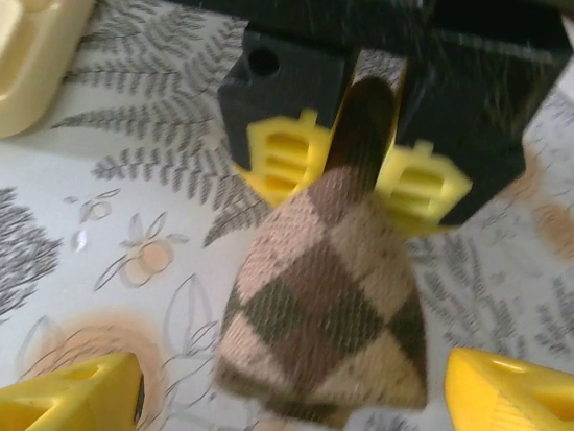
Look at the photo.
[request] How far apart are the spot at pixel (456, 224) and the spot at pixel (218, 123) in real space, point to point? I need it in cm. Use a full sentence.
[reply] The distance of the spot at pixel (456, 224) from the spot at pixel (218, 123) is about 9.8 cm.
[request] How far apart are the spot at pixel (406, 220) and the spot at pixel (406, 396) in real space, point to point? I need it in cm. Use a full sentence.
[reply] The distance of the spot at pixel (406, 220) from the spot at pixel (406, 396) is about 4.4 cm.
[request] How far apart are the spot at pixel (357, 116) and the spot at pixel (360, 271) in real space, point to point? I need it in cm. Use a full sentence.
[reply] The distance of the spot at pixel (357, 116) from the spot at pixel (360, 271) is about 4.0 cm.
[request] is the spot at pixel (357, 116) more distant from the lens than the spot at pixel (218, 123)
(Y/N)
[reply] N
